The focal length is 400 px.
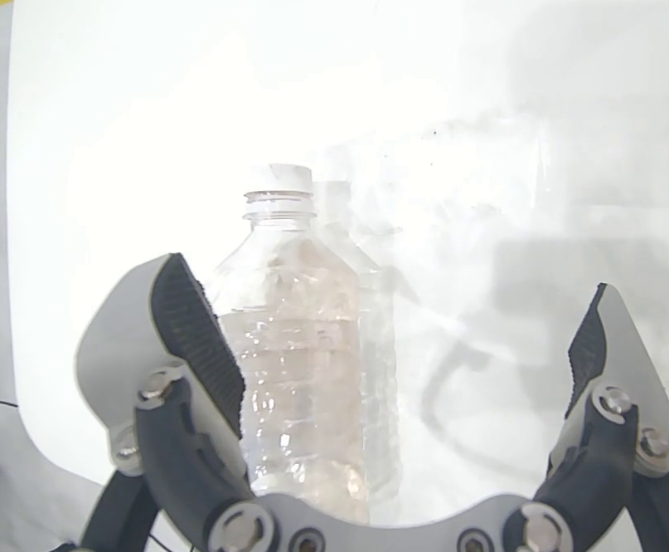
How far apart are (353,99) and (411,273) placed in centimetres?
9.0

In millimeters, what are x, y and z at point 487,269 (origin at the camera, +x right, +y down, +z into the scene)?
(70, -3, 175)

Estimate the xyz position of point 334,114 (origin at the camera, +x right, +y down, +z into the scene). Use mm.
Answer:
(0, -80, 197)

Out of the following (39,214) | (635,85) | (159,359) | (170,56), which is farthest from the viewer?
(39,214)

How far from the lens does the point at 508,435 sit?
0.586 ft

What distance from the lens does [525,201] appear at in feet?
0.54

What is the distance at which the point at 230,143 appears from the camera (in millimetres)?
225

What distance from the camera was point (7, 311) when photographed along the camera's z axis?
4.525ft

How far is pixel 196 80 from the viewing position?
0.753ft

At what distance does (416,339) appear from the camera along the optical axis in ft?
0.63

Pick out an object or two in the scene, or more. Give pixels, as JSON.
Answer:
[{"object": "clear plastic bottle", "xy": [293, 325]}]

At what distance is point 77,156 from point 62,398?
0.567 feet

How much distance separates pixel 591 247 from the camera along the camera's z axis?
0.15 meters

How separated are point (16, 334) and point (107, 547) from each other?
1.055 ft

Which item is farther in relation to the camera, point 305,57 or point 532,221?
point 305,57

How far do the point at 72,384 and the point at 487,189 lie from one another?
0.31 metres

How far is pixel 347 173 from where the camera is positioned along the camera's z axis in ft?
0.65

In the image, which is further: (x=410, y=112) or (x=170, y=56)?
(x=170, y=56)
